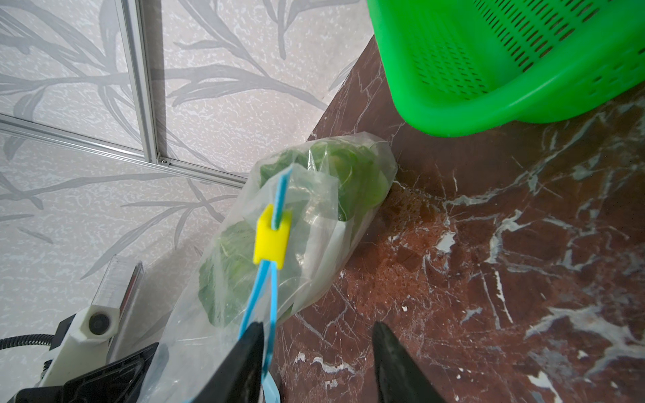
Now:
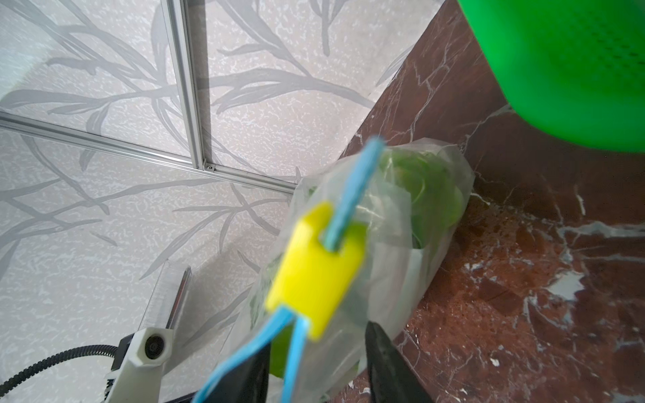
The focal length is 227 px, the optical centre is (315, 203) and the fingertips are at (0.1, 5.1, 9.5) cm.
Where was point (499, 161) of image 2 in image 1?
[412, 154]
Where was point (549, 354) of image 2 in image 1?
[435, 293]
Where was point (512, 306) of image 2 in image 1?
[416, 263]
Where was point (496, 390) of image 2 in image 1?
[405, 329]
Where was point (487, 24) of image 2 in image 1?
[387, 49]
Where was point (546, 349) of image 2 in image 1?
[434, 290]
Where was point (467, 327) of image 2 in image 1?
[388, 286]
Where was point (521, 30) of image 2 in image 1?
[404, 56]
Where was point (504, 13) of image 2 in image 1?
[396, 43]
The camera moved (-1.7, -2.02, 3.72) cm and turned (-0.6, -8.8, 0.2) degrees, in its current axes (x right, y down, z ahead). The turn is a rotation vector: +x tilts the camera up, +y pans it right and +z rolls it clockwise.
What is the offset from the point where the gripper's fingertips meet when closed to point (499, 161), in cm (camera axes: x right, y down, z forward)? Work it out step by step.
Same point in image 1: (412, 154)
Lens distortion: small
Without the rotation = (412, 154) rotated by (0.6, 8.8, -0.2) degrees = (457, 147)
Parallax in x = 457 - 499 = -42 px
Pixels from centre = 457 - 315 = 142 px
Depth = (focal length * move right - pixels from centre * move ahead) / parallax = (227 * (-1.7) - 142 * 3.72) / (-42) = (-385.9 - 528.24) / (-42) = -914.14 / (-42) = 21.8 cm
Right of the camera ≈ 17.8 cm
Down from the camera ≈ -3.8 cm
Offset = (right, down, depth) - fingertips = (17.8, -3.8, 21.8) - (0.1, 5.1, 9.5) = (17.7, -8.9, 12.3) cm
Would closing now pinch that exact spot? no
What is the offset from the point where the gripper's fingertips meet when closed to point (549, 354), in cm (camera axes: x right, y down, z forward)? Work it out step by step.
Same point in image 1: (435, 293)
Lens distortion: small
Without the rotation = (435, 293) rotated by (0.6, 8.8, -0.2) degrees = (484, 299)
Parallax in x = 484 - 549 = -65 px
Pixels from centre = 484 - 315 = 169 px
Depth = (focal length * move right - pixels from centre * move ahead) / parallax = (227 * (-1.7) - 169 * 3.72) / (-65) = (-385.9 - 628.68) / (-65) = -1014.58 / (-65) = 15.6 cm
Right of the camera ≈ 16.2 cm
Down from the camera ≈ 9.7 cm
Offset = (right, down, depth) - fingertips = (16.2, 9.7, 15.6) - (0.1, 5.1, 9.5) = (16.1, 4.6, 6.1) cm
Would closing now pinch that exact spot? no
